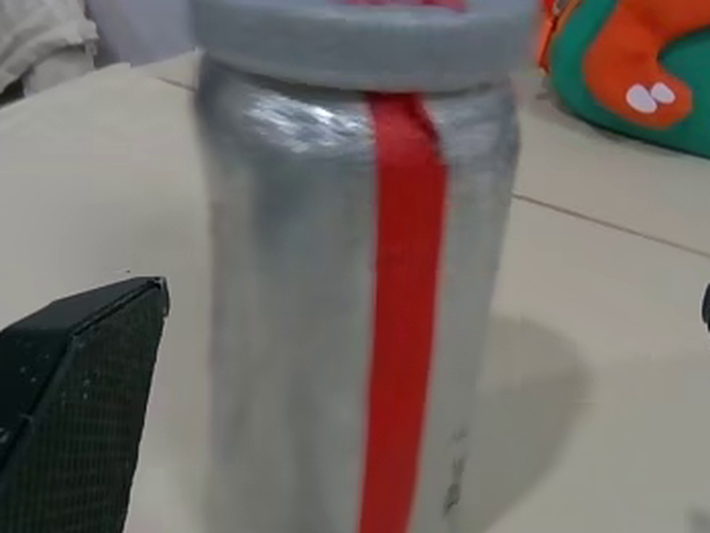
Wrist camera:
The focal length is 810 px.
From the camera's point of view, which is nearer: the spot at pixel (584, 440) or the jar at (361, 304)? That would be the jar at (361, 304).
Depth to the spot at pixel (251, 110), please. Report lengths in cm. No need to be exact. The depth is 11 centimetres.
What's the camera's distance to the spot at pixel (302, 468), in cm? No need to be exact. 13 centimetres.
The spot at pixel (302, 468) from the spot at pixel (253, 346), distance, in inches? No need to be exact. 1 inch
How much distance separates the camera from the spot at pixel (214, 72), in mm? The depth is 114 millimetres.
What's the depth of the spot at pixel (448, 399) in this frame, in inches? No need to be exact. That's 5 inches.
